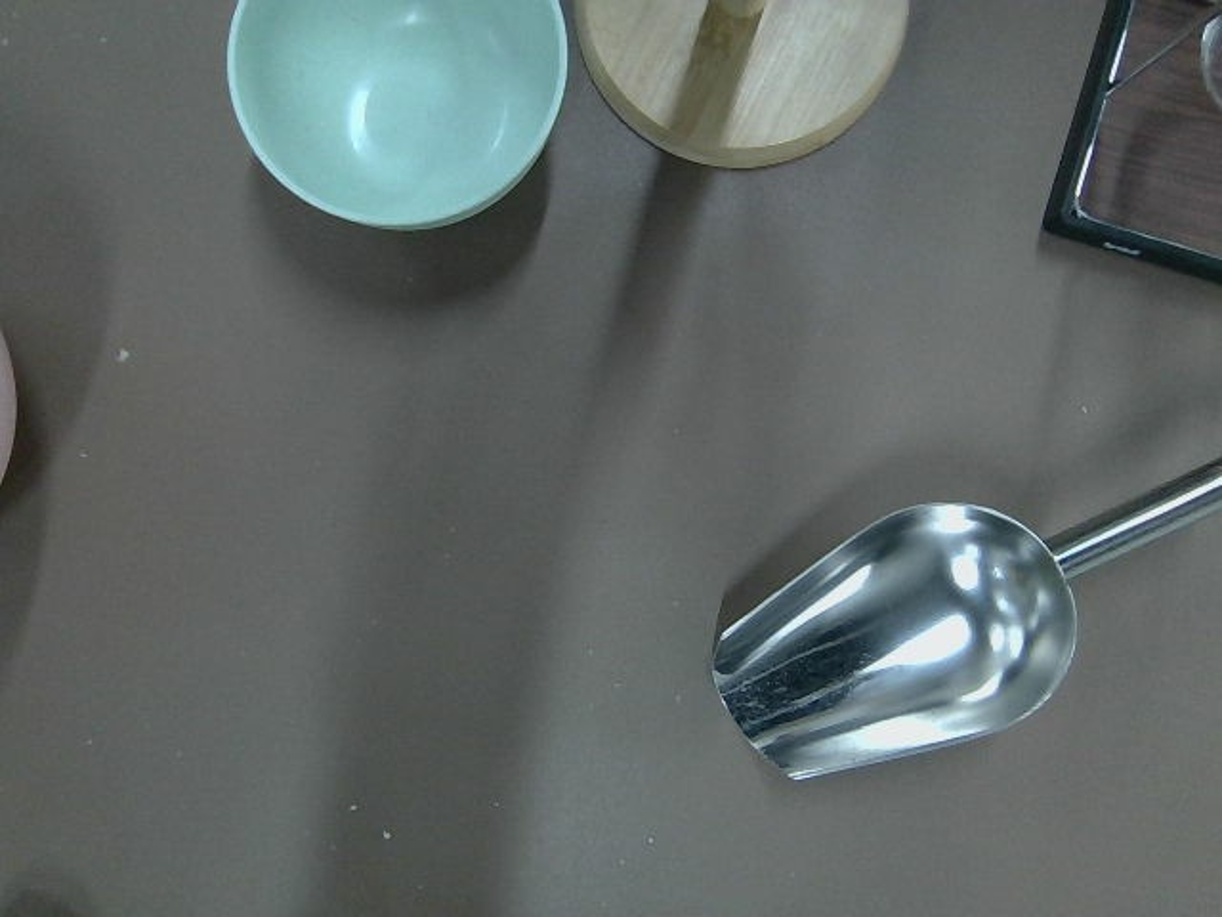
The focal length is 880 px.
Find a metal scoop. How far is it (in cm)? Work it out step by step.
Position in the image: (923, 639)
Endpoints: (951, 506), (1006, 726)
Apparent size = sqrt((1006 - 951)^2 + (726 - 506)^2) = 227 px
Real size ≈ 9.1 cm
Depth = focal length * real size / apparent size = 880 * 9.1 / 227 = 35.3 cm
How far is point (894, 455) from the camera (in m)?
0.395
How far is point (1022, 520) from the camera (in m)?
0.395
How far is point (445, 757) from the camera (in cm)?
39.3
